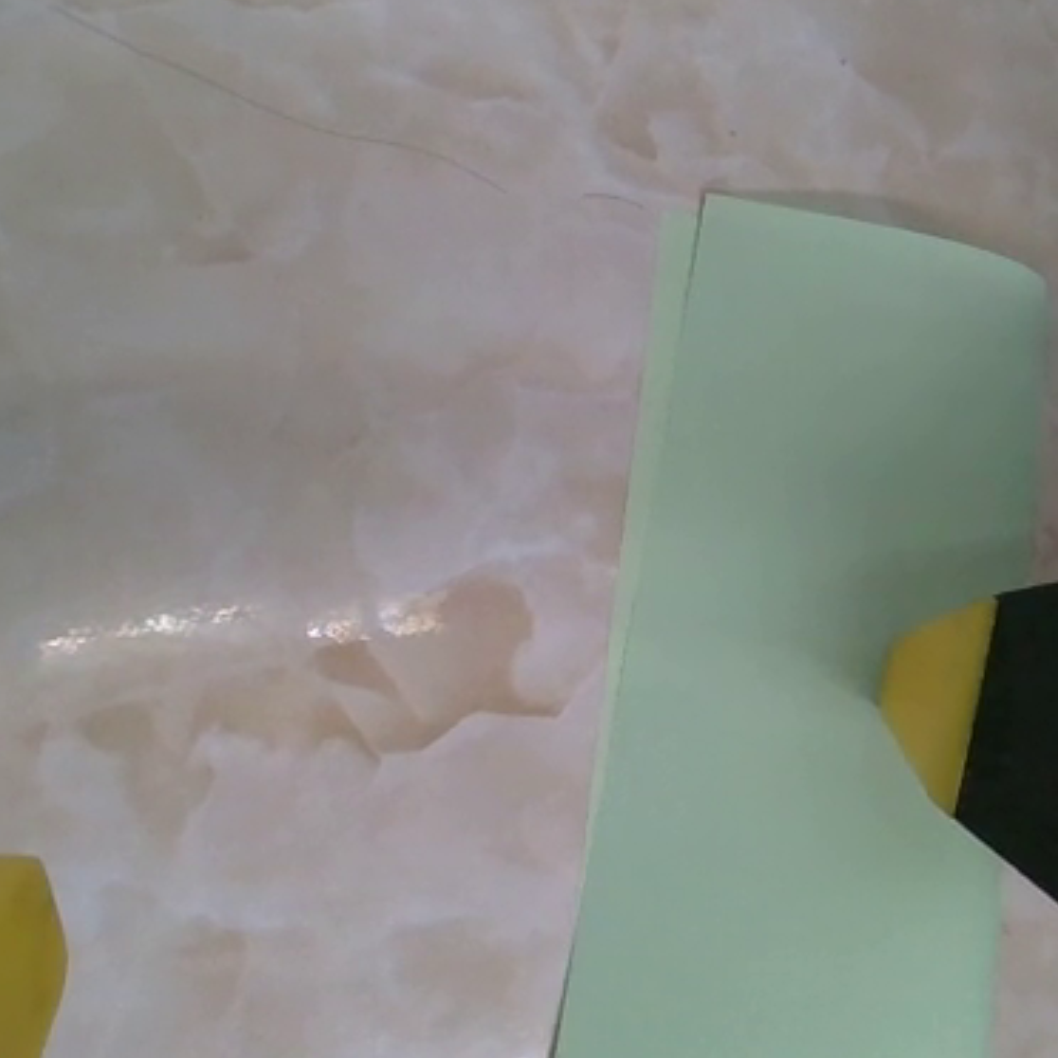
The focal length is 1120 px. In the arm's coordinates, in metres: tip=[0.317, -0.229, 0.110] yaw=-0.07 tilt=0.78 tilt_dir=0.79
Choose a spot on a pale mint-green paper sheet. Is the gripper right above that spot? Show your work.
Pale mint-green paper sheet: pixel (786, 942)
Spot straight below the gripper: (240, 784)
Offset right in the picture ≈ 0.110 m
Offset up in the picture ≈ -0.037 m
Picture right, in the arm's axes = (cos(yaw), sin(yaw)) = (cos(-0.07), sin(-0.07)) = (0.998, -0.070)
Picture up, in the arm's axes = (-sin(yaw), cos(yaw)) = (0.070, 0.998)
Move = offset right · picture right + offset up · picture up = 0.110 · (0.998, -0.070) + (-0.037) · (0.070, 0.998) = (0.107, -0.045) m
Target = tip + move = (0.317, -0.229) + (0.107, -0.045) = (0.424, -0.274) m
Length of the move = √(0.107² + (-0.045)²) = 0.116 m
Lined up (within 0.02 m)? 0.116 ≥ 0.02, so no
